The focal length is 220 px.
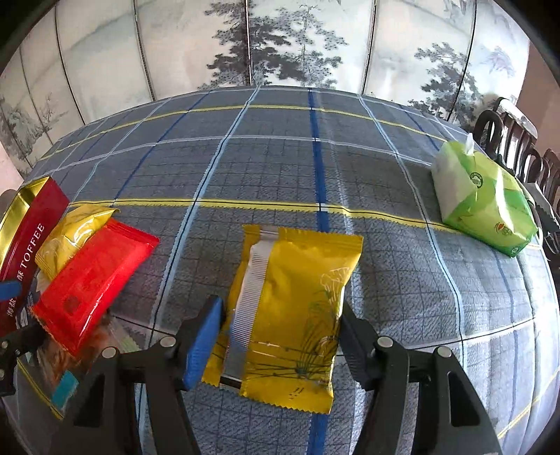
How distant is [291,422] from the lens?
8.4 cm

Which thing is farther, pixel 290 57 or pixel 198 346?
pixel 290 57

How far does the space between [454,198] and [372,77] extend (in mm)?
891

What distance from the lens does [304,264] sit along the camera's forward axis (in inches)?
4.32

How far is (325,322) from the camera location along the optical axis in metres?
0.09

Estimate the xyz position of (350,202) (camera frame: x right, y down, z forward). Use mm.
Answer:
(62, -33, 170)

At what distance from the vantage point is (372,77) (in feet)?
2.16

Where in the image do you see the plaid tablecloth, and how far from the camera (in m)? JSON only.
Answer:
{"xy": [280, 158], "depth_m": 0.205}

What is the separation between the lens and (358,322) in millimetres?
87

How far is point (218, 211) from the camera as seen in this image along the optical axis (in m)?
0.17

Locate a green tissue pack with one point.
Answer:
(483, 203)

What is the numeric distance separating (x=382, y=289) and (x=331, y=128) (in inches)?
8.45

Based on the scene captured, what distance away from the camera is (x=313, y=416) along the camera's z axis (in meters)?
0.09

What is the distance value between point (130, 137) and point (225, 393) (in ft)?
1.23

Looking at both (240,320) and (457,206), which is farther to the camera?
(457,206)

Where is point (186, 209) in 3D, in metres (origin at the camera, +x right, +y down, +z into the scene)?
(-0.075, -0.028, 0.168)

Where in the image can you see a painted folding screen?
[280, 42]

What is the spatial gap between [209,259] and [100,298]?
82 millimetres

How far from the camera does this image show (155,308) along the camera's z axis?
4.76 inches

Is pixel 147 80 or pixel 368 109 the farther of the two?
pixel 147 80
